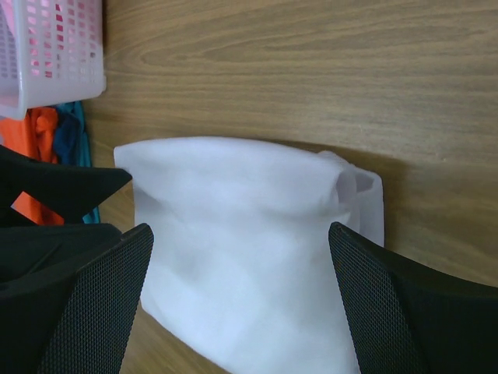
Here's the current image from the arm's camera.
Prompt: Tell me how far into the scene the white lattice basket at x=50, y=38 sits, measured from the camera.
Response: 33.7 cm

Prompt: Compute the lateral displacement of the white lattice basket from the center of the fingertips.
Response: Left: 21.6 cm

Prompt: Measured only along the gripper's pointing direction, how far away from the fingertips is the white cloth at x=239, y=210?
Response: 4.3 cm

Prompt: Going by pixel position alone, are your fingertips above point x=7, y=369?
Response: Yes

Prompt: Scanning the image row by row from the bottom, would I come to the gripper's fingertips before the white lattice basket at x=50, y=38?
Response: Yes

